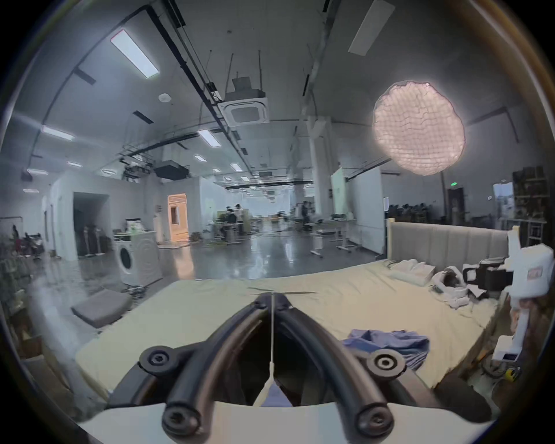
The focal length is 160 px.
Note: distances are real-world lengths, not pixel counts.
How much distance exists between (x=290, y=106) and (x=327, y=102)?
1.40m

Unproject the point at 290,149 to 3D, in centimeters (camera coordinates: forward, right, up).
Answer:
(766.4, 62.6, 368.3)

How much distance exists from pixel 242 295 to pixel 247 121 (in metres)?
3.81

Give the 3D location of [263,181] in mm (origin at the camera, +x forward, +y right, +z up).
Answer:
(7777, -708, 2005)

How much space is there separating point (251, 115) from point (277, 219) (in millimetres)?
4780

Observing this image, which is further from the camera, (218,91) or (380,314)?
(218,91)

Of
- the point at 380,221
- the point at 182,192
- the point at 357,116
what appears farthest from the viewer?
the point at 182,192

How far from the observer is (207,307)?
792 mm

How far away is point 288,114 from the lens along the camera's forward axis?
5.74 meters

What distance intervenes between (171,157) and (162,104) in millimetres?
2586

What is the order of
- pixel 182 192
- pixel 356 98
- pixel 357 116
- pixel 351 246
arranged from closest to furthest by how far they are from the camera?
1. pixel 351 246
2. pixel 356 98
3. pixel 357 116
4. pixel 182 192

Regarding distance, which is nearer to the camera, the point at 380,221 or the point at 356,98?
the point at 380,221

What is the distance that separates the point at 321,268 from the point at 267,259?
1.39 m

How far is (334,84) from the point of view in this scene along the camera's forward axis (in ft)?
12.76

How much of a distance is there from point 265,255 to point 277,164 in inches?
211.66

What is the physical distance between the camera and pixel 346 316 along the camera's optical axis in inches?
25.01

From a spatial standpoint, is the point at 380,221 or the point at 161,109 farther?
the point at 161,109

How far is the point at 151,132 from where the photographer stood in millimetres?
4826

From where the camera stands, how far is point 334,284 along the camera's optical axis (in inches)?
39.19

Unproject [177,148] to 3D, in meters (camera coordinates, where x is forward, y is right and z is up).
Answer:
(6.098, -4.597, 3.380)

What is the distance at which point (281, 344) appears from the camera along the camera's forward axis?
7.6cm

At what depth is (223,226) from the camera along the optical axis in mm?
6284

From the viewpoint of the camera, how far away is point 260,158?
7.88 m
